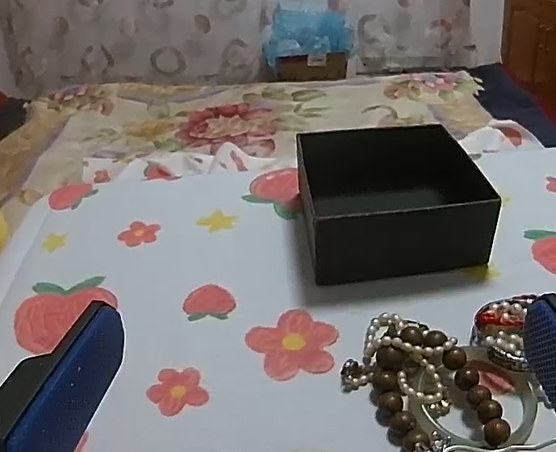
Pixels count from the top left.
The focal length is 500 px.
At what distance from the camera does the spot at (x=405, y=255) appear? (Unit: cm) 32.4 cm.
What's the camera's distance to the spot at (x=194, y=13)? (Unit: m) 1.996 m.
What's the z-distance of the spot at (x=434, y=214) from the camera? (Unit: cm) 30.6 cm.
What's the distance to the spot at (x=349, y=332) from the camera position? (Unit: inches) 11.9 in.
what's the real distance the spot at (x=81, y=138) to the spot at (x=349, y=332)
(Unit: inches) 41.1 in.
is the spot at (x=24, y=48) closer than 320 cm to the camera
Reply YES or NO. YES.
